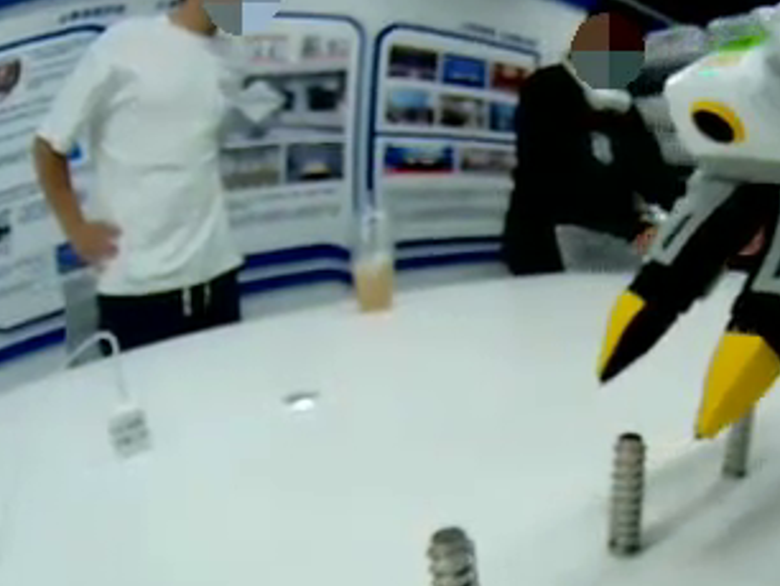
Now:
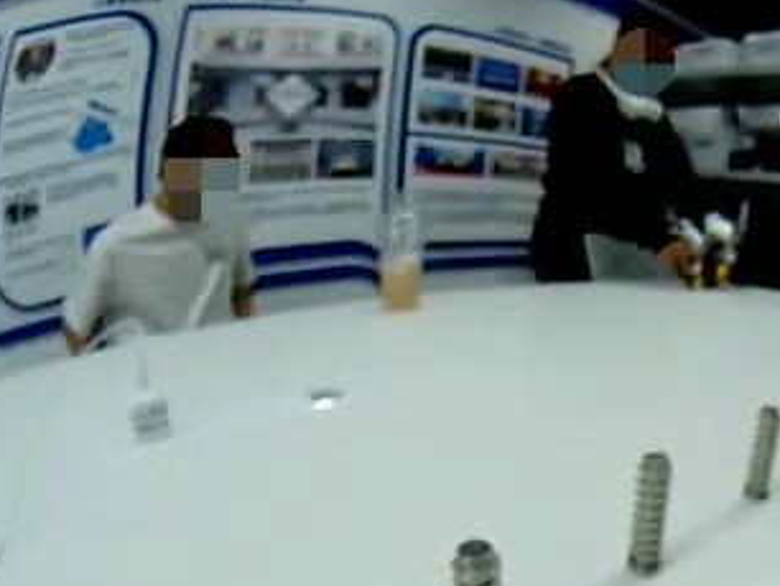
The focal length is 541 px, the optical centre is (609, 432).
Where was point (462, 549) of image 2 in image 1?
[436, 537]
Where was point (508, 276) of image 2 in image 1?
[480, 271]
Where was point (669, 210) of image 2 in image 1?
[639, 198]
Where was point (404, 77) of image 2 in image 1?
[370, 78]
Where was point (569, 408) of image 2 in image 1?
[545, 398]
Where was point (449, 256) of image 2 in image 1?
[421, 254]
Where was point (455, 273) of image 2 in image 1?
[427, 271]
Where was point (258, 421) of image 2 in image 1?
[236, 427]
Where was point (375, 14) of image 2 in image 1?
[340, 15]
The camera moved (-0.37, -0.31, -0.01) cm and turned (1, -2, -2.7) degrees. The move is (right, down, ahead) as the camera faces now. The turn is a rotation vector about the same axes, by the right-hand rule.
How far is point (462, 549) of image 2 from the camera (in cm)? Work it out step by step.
Same point in image 1: (436, 537)
Lens distortion: too large to triangulate
Depth by eye ≈ 16.1 cm
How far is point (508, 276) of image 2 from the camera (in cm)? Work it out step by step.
Same point in image 1: (480, 271)
Lens distortion: too large to triangulate
Depth by eye ≈ 257.2 cm
